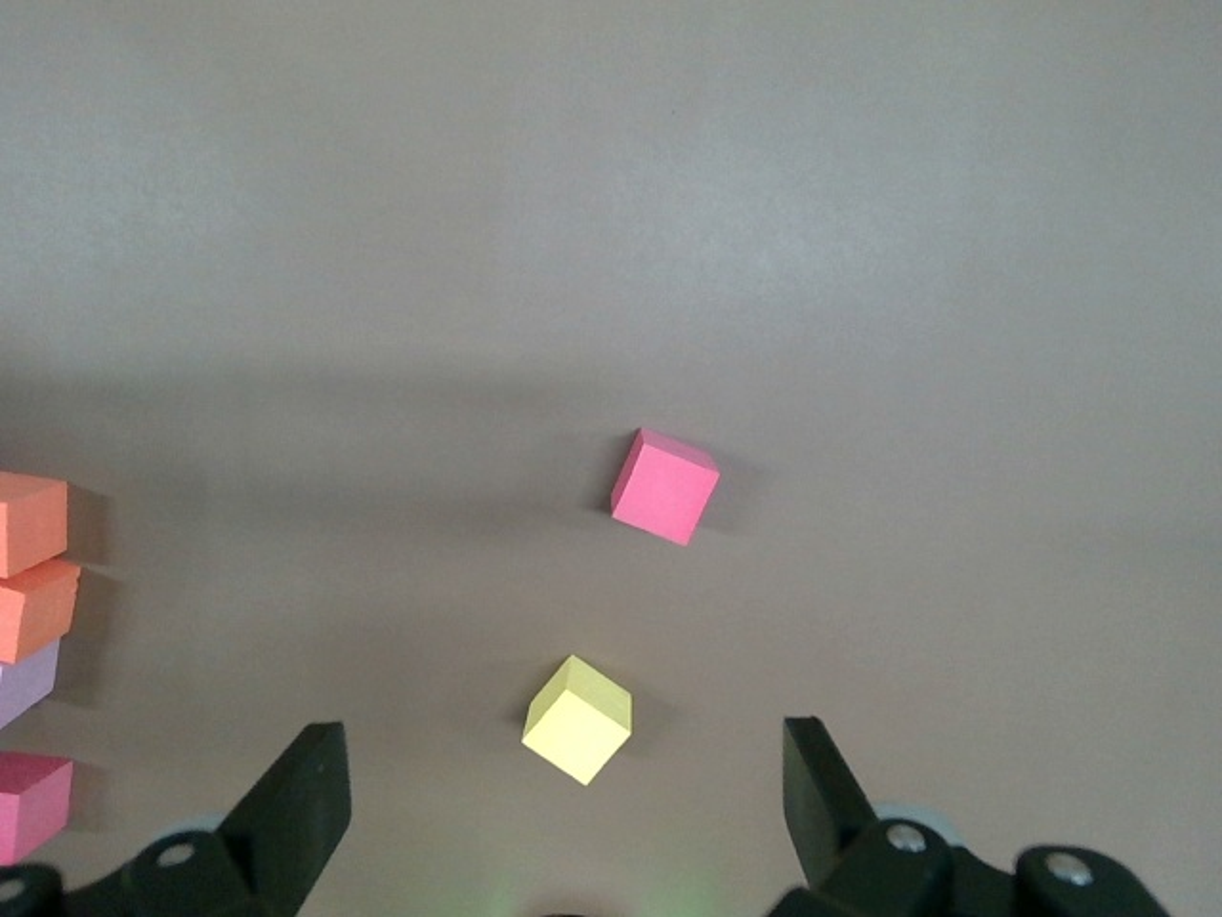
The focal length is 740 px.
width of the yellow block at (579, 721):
8 cm.
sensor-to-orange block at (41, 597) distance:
57 cm.
